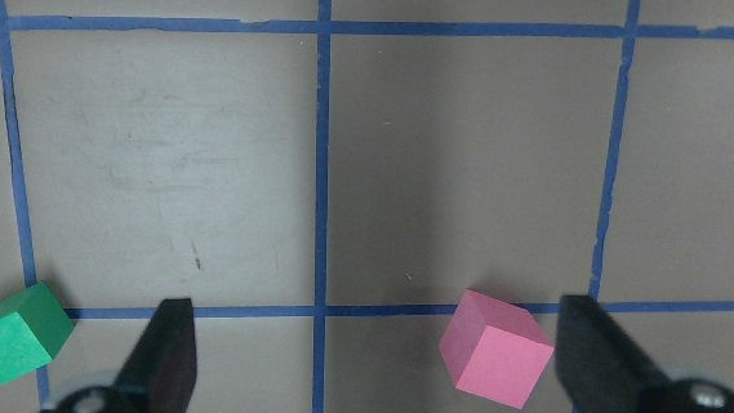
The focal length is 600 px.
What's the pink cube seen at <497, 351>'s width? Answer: around 8.2cm
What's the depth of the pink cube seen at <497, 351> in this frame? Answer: around 46.6cm
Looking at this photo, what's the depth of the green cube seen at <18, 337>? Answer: around 45.8cm
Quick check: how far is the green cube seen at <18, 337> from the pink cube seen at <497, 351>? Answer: around 36.7cm
